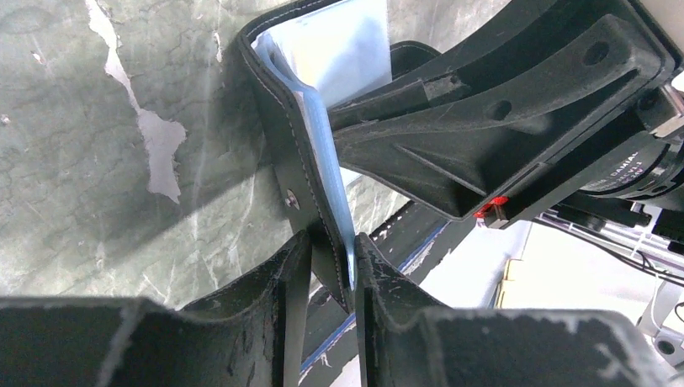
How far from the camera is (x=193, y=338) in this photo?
0.044 meters

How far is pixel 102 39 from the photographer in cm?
11.1

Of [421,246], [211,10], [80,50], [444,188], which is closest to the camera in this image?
[80,50]

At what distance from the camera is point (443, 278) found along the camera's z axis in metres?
0.452

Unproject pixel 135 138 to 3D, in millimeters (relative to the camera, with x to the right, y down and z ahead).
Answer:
(-73, -19, 128)

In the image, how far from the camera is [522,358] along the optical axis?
0.102 ft

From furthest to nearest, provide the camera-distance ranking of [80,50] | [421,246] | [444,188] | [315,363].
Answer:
1. [421,246]
2. [315,363]
3. [444,188]
4. [80,50]

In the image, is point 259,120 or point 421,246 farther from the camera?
point 421,246

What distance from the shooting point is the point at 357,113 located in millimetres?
172

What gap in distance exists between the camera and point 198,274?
6.72 inches

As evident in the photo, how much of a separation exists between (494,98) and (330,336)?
218mm

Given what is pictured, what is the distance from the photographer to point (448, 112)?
0.473 ft

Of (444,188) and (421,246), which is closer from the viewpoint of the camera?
(444,188)

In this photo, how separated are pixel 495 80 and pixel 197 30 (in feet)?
0.400

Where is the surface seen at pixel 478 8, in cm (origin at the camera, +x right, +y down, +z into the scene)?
(10.7, -14.4, 28.1)

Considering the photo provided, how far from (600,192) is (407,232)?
0.557 feet

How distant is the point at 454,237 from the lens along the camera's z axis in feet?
1.363

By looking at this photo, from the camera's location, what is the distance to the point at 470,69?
15.3 cm

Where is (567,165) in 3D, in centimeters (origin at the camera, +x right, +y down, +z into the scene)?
(9.2, -1.1, 14.6)

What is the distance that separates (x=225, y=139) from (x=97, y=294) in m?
0.077

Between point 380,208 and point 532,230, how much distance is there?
28.70 inches

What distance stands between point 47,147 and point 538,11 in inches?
6.94

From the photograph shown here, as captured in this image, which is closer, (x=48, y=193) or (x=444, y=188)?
(x=48, y=193)
